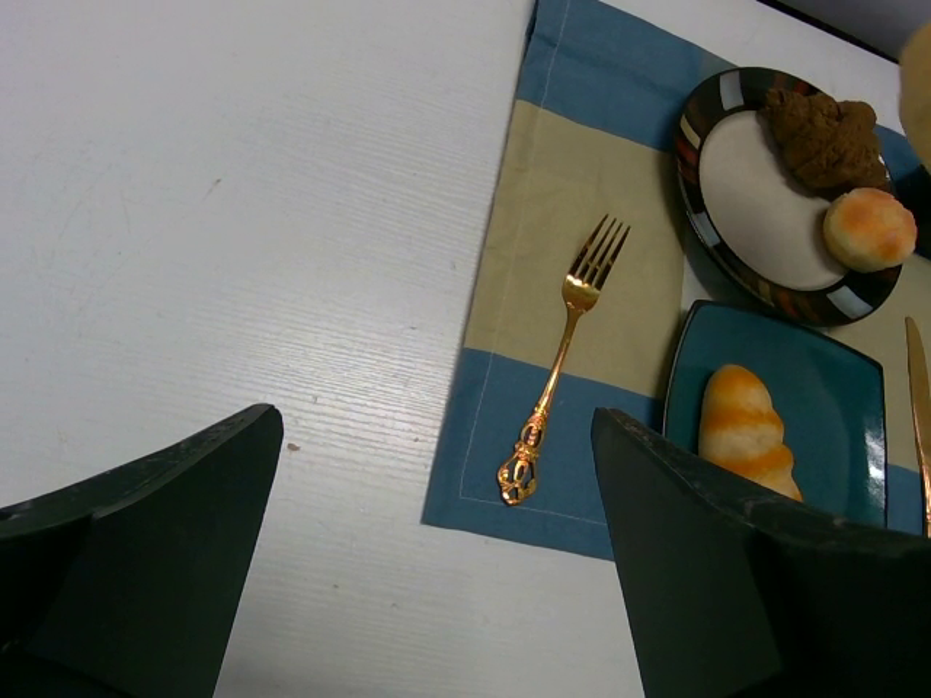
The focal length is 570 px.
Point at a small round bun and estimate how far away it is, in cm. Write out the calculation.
Position in the image: (869, 229)
Endpoints: (869, 188), (869, 272)
Span in the image = 272 - 188 = 84 px
True span ≈ 6.7 cm
Distance = focal length * true span / span in the image = 570 * 6.7 / 84 = 45.5 cm
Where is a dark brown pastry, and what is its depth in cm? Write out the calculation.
Position in the image: (822, 135)
Endpoints: (818, 91), (830, 197)
Span in the image = sqrt((830 - 818)^2 + (197 - 91)^2) = 107 px
True span ≈ 8.4 cm
Distance = focal length * true span / span in the image = 570 * 8.4 / 107 = 44.7 cm
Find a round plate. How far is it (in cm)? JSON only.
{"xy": [757, 204], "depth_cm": 45.4}
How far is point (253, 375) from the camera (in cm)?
32.6
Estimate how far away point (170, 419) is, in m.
0.309
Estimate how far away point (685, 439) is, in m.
0.374
